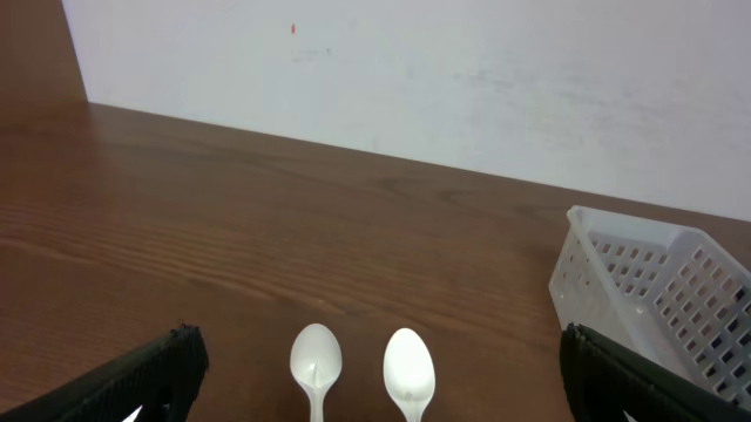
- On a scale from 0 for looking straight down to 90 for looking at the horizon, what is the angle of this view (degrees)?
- 58 deg
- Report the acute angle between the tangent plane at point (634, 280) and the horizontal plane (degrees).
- 86 deg
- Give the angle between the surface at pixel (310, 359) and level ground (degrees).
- 3 deg
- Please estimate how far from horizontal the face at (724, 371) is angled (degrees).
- 89 deg
